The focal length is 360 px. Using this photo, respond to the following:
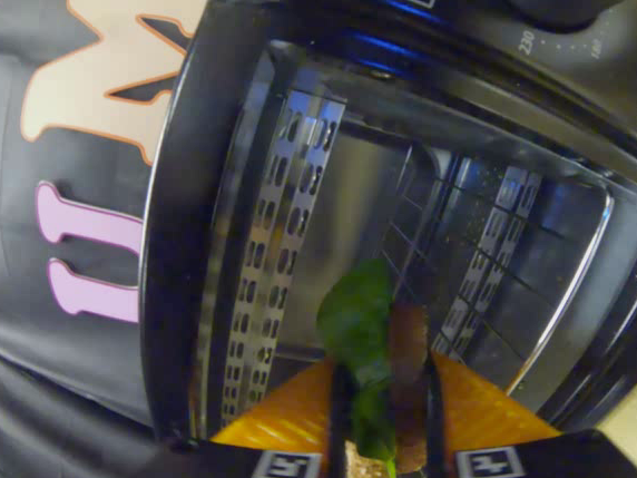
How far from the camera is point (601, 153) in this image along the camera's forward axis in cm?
8.1

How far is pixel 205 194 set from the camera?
0.08 meters

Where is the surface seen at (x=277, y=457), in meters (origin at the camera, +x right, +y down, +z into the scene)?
(-0.012, 0.057, 0.070)

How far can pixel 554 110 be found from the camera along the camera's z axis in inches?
2.88

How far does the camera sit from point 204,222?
0.278 ft

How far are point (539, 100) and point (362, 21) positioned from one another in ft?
0.16

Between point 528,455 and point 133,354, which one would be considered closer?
point 528,455

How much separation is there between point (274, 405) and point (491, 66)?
122 mm

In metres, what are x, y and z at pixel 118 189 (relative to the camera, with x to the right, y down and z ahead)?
(-0.350, -0.086, 0.560)

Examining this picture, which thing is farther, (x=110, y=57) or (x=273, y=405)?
(x=110, y=57)

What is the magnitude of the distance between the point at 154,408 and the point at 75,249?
0.64 meters

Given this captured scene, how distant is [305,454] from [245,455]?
14mm

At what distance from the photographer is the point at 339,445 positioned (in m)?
0.08

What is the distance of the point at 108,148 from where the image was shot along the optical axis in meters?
0.53

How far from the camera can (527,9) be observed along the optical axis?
54mm

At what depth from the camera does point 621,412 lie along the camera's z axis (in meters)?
0.12

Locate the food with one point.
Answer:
[378, 352]

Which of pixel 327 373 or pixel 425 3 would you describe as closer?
pixel 425 3
